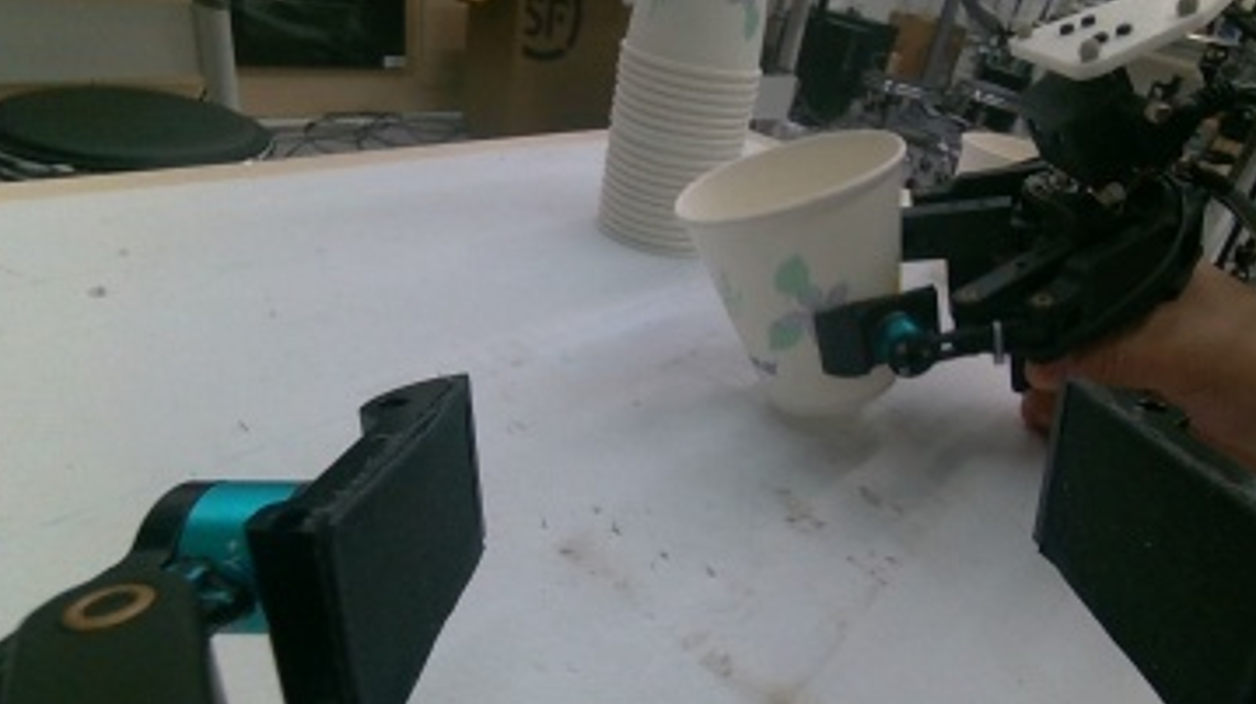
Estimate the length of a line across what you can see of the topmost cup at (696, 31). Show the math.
True size ≈ 6.4 cm
Endpoints: (628, 31), (760, 31)
Size in pixels = 760 - 628 = 132 px
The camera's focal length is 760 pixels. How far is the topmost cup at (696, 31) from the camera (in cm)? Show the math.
Distance from the camera = focal length × true size / size in pixels = 760 × 6.4 / 132 = 36.8 cm
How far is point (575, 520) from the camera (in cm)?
22.2
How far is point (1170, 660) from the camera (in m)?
0.079
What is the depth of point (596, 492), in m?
0.235
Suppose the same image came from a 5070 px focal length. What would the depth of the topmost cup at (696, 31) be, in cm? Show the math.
Distance from the camera = focal length × true size / size in pixels = 5070 × 6.4 / 132 = 245.8 cm
